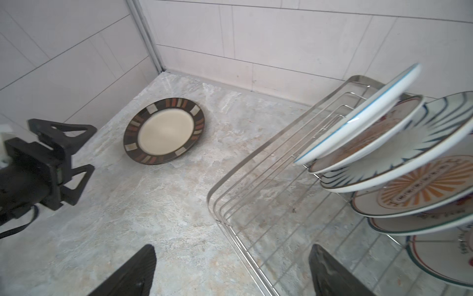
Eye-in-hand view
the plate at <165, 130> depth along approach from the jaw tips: 39.7 cm
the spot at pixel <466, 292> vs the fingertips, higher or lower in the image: Lower
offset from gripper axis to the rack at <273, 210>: Right 9.6 cm; down 14.9 cm
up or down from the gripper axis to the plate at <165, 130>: Down
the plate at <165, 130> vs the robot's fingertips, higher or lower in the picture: Higher
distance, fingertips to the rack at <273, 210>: 26.2 cm
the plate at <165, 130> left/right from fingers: Left 17.3 cm
